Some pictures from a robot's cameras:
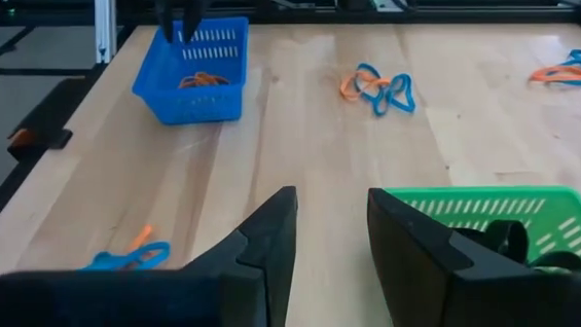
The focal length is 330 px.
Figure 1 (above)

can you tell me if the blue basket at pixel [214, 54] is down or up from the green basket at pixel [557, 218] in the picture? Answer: Up
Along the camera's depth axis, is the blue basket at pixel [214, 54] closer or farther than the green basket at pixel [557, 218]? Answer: Farther
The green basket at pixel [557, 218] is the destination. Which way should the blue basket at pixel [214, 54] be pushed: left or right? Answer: Right
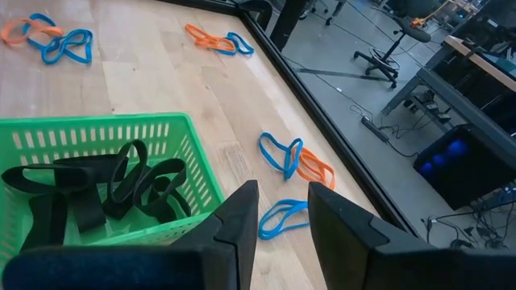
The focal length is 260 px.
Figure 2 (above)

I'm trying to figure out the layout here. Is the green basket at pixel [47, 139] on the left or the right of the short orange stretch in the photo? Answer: Left
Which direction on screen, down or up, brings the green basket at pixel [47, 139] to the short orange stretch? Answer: Up
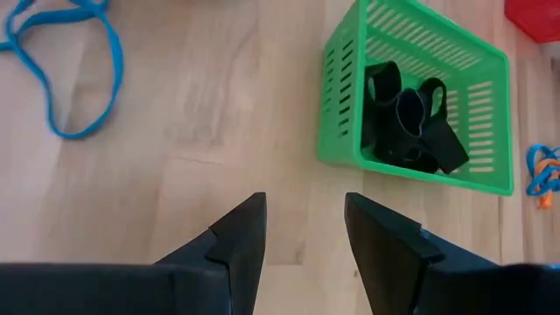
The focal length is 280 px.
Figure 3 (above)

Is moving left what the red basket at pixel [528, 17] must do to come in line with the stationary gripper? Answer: Yes
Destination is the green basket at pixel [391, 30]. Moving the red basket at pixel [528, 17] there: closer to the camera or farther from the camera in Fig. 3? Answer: Closer
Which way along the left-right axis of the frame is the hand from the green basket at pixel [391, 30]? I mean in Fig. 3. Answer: Left
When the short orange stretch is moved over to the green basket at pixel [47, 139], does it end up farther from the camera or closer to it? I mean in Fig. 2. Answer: Closer
